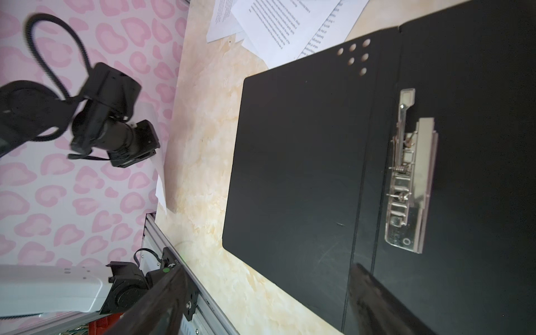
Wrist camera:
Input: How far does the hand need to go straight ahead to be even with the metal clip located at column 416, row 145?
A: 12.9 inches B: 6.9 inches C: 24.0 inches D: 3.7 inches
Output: D
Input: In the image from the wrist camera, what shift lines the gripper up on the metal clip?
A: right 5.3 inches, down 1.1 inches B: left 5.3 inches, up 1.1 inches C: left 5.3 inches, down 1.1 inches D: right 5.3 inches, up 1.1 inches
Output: D
